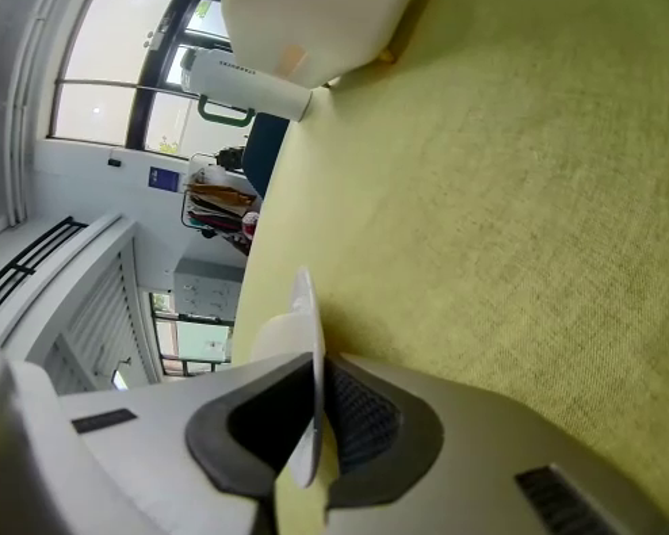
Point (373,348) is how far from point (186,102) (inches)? 142.7 inches
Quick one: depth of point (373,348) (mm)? 95 millimeters
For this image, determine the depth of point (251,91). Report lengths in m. 0.269 meters
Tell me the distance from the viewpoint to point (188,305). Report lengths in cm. 290.7 centimeters
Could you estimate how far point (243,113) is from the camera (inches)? 91.1 inches
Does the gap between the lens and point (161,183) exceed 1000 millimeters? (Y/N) Y
